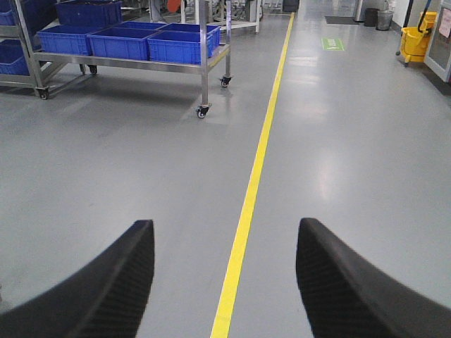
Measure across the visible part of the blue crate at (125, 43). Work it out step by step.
True size ≈ 45.4 cm
Edge pixels: (90, 40), (147, 45)
Size in the image = √((147 - 90)² + (45 - 40)²) = 57 px
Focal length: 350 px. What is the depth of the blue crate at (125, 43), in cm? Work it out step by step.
Distance from the camera = focal length × true size / size in the image = 350 × 45.4 / 57 = 278.8 cm
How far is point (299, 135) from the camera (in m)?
2.445
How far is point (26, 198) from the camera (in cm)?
179.3
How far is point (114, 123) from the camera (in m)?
2.575
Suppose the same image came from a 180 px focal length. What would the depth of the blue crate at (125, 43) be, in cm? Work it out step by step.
Distance from the camera = focal length × true size / size in the image = 180 × 45.4 / 57 = 143.4 cm
